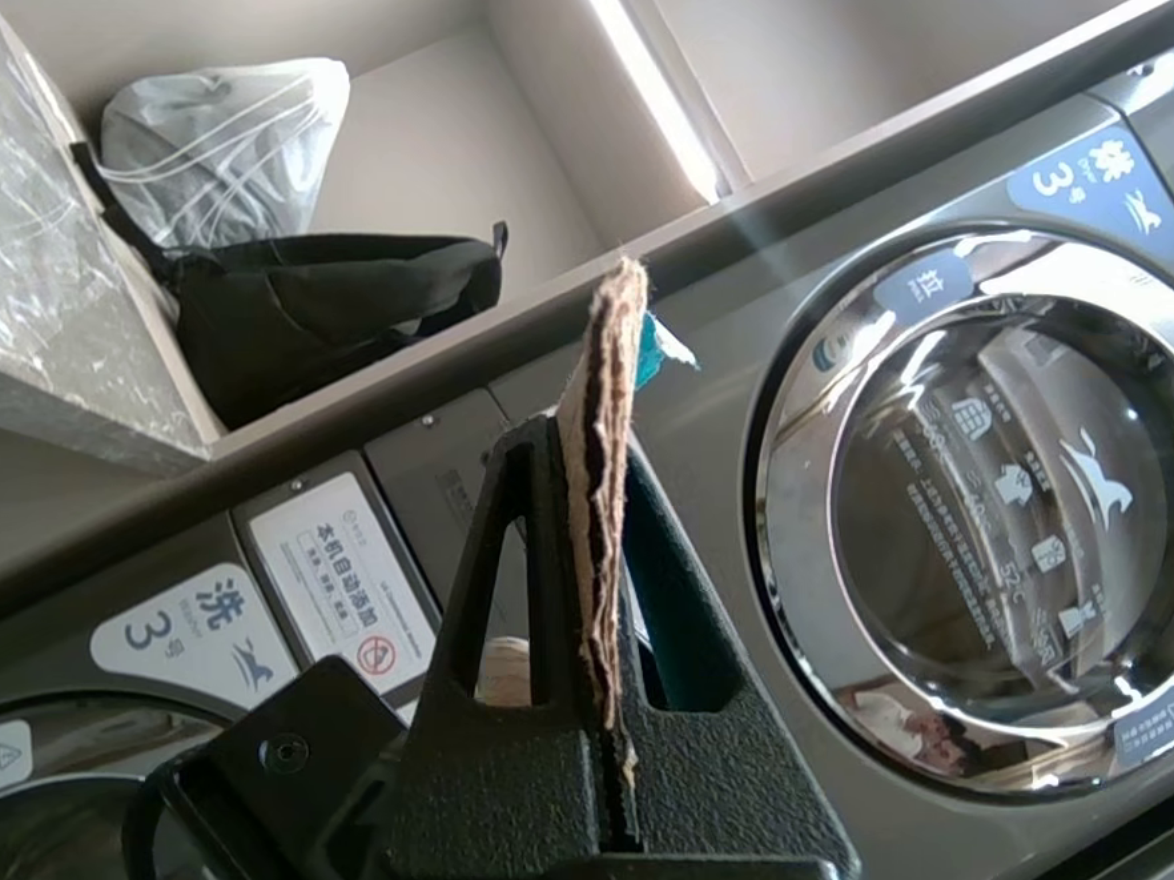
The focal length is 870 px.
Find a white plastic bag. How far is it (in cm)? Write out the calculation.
Pixel: (216, 132)
Edge pixels: (219, 68), (236, 242)
Apparent size = sqrt((236 - 219)^2 + (242 - 68)^2) = 175 px
Actual size: about 19.7 cm
Depth = focal length * actual size / apparent size = 870 * 19.7 / 175 = 97.9 cm
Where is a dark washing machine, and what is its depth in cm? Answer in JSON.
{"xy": [992, 438], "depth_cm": 76.3}
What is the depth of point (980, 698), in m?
0.748
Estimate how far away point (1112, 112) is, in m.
0.769
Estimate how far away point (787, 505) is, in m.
0.743
